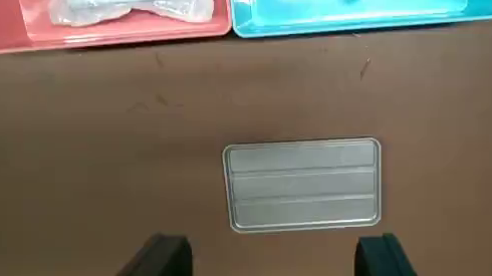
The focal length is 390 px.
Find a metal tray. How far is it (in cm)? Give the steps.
Pixel: (319, 184)
Opposite edges: (227, 189), (380, 181)
Span in the image = sqrt((380 - 227)^2 + (189 - 181)^2) = 153 px
True span ≈ 23.6 cm
Depth = focal length * true span / span in the image = 390 * 23.6 / 153 = 60.2 cm
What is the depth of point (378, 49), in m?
0.552
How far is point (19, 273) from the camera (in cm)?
64.5
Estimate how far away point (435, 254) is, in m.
0.631
